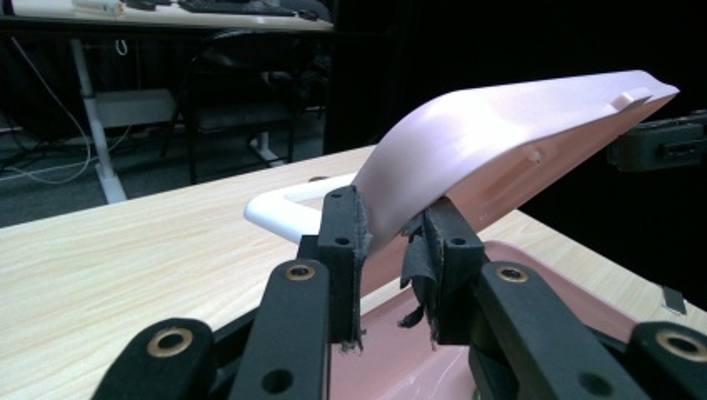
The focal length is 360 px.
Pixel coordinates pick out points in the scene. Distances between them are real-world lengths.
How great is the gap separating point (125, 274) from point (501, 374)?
42.2 centimetres

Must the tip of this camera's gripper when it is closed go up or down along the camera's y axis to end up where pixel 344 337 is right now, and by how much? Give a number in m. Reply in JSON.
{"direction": "down", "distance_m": 0.022}

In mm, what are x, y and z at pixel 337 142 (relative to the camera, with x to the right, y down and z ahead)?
(-82, -299, 1883)

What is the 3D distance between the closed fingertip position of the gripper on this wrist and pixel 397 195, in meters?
0.020

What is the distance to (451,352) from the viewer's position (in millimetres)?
356

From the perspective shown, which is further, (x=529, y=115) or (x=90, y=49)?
(x=90, y=49)

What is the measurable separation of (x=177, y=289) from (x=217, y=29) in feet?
3.063

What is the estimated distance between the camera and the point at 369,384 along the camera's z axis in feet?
0.967

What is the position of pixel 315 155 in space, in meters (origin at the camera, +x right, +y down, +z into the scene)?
(-0.219, -0.259, 2.119)

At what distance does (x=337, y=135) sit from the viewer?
73.42 inches

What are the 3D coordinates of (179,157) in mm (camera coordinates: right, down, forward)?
(-919, -225, 1903)

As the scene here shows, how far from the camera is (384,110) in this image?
1562mm

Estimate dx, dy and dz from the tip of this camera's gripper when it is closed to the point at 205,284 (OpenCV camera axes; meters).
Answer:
(-0.168, 0.083, 0.275)

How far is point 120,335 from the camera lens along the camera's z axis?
0.323 meters

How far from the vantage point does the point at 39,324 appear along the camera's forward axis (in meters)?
0.323

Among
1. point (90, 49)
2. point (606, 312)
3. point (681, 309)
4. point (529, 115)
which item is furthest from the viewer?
point (90, 49)

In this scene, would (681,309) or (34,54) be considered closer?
(681,309)

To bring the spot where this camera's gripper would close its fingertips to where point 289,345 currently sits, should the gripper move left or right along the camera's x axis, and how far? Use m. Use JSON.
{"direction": "left", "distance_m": 0.019}

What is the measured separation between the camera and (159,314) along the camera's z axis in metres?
0.348

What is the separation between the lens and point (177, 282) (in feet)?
1.262

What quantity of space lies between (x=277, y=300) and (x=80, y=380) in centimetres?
33.0

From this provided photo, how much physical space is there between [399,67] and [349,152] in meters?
0.861

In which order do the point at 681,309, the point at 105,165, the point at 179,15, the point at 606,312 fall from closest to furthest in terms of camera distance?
the point at 606,312
the point at 681,309
the point at 179,15
the point at 105,165

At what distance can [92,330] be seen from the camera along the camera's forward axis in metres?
0.324

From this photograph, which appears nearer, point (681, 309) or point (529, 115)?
point (529, 115)

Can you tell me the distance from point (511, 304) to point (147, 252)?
0.446 meters

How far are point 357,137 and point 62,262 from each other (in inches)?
59.63
